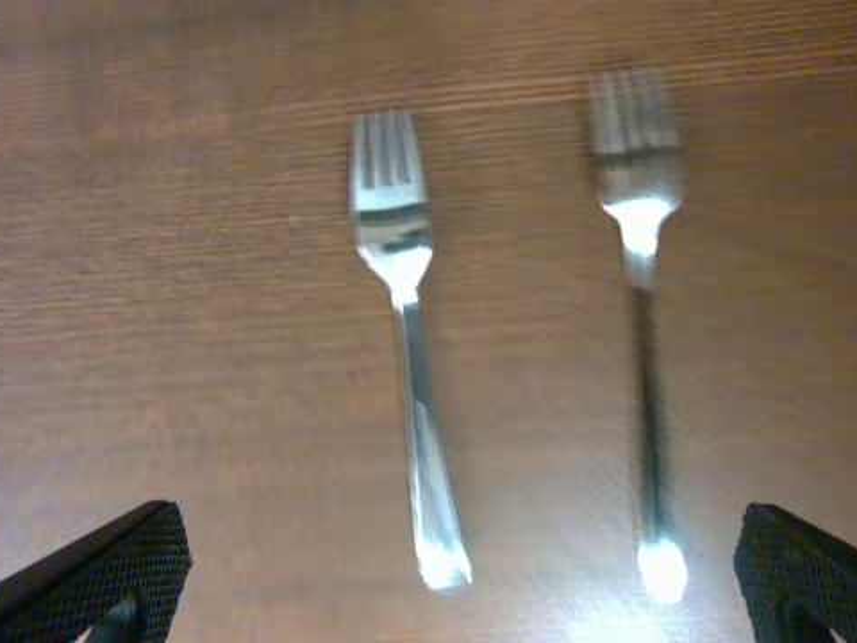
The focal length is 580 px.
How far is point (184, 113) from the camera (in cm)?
22.0
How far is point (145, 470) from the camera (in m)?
0.228
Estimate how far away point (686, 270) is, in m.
0.223
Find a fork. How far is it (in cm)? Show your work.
Pixel: (386, 181)
Edge pixels: (376, 115), (444, 589)
Span in pixels = √((444 - 376)² + (589 - 115)²) = 479 px
True span ≈ 18.7 cm
Depth = focal length × true span / span in pixels = 580 × 18.7 / 479 = 22.6 cm
